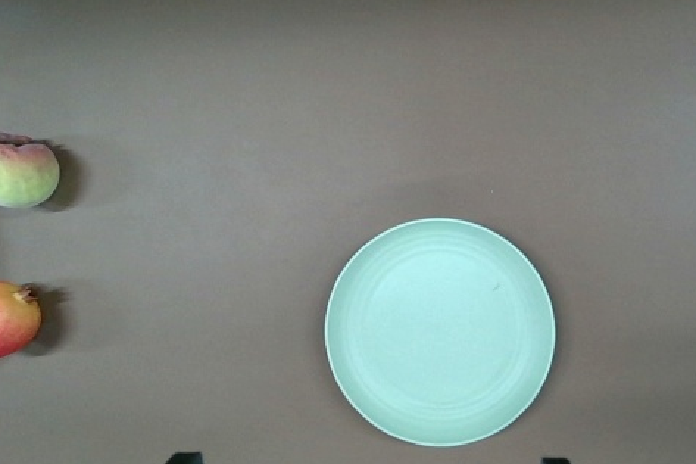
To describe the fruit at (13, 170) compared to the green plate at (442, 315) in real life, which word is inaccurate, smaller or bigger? bigger
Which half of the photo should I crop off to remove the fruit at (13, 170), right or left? left
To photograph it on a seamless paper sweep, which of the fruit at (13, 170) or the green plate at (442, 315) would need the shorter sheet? the fruit
